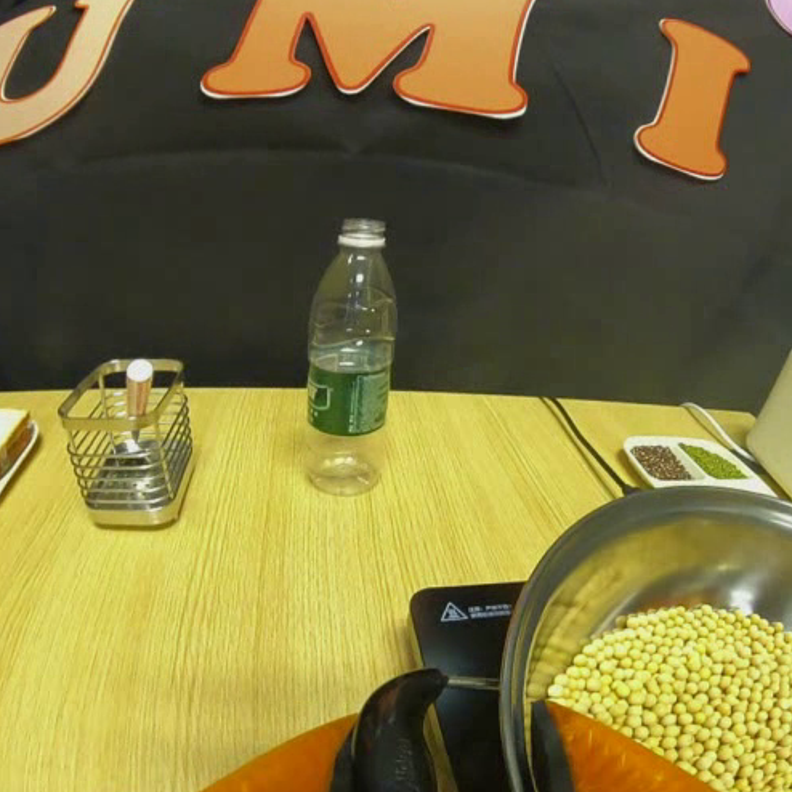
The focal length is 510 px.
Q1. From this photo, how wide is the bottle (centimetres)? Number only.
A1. 6.0

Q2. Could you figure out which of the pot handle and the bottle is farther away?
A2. bottle

